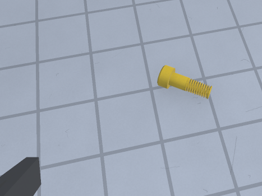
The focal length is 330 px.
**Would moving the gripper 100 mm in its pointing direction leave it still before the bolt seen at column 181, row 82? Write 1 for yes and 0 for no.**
0

